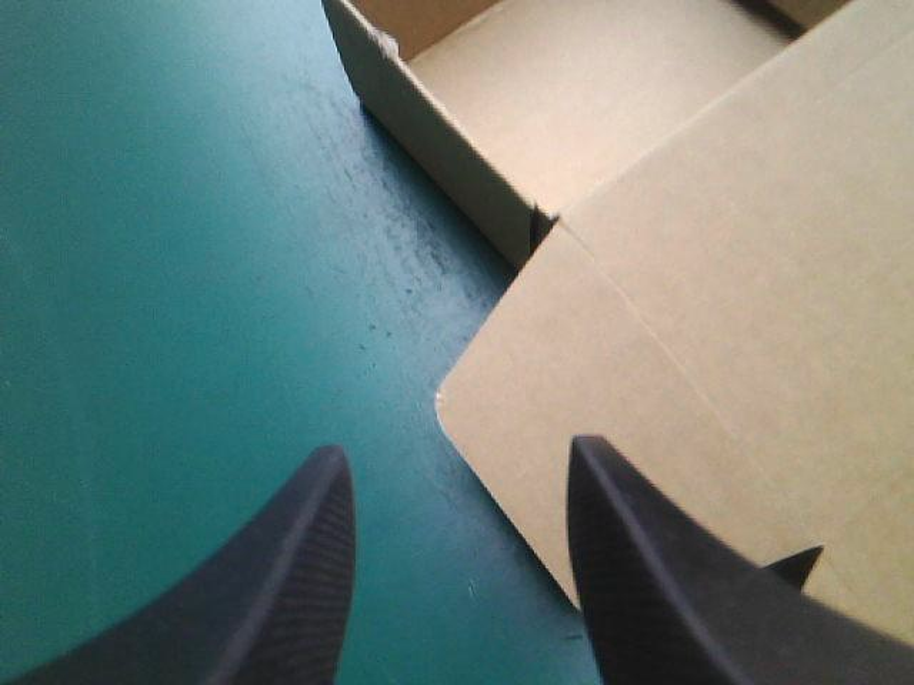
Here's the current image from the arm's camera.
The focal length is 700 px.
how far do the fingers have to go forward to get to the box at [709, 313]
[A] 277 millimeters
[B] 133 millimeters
B
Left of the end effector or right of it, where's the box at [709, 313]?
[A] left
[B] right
B
